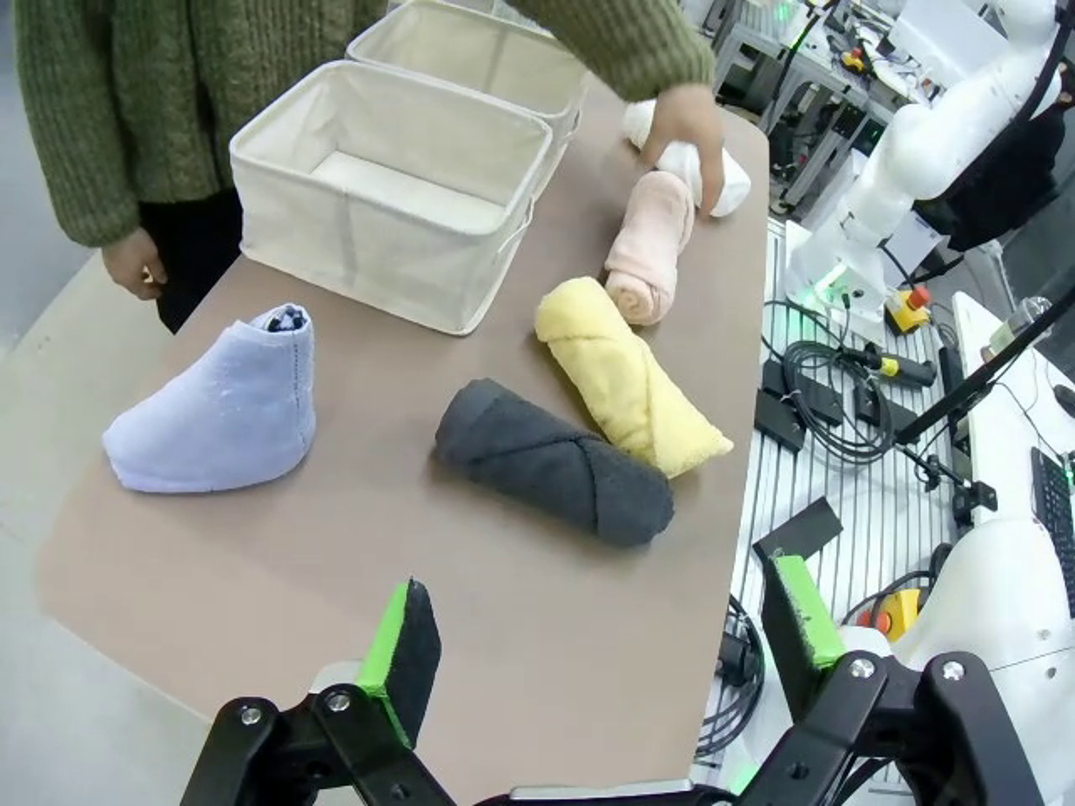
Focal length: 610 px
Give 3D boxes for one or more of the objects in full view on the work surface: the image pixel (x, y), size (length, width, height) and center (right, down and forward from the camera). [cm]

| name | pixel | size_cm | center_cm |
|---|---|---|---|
| dark gray rolled towel | [491, 435] | [20.2, 6.9, 8.2] | [1.0, 6.6, 51.5] |

